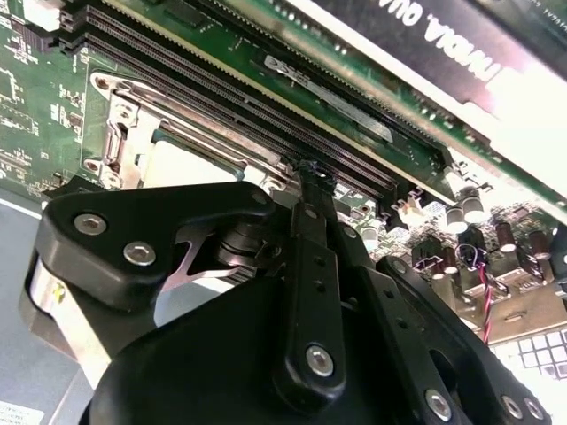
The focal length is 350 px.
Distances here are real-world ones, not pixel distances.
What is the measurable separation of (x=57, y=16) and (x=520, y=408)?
6.30 inches

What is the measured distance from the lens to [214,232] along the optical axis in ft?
0.341

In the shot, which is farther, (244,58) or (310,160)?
(310,160)

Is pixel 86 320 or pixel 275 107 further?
pixel 275 107

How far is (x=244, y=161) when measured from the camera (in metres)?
0.154

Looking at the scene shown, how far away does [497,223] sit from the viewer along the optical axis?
15.9 cm

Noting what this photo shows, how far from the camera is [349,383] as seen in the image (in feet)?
0.224

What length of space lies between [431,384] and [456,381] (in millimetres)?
26

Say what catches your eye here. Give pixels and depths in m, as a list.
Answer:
- cpu (181, 165): 0.157 m

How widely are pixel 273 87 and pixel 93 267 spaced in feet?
0.205

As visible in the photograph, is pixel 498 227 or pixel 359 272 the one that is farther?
pixel 498 227

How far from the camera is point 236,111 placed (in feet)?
0.443

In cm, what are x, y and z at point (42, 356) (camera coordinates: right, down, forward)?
(-12.6, 7.7, 18.3)

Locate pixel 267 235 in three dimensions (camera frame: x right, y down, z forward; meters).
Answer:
(-0.004, 0.008, 0.111)

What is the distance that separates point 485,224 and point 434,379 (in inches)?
4.50

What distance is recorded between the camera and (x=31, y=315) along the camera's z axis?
0.081 m

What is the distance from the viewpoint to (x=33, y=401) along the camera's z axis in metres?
0.172

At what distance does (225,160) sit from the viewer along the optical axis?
6.14 inches
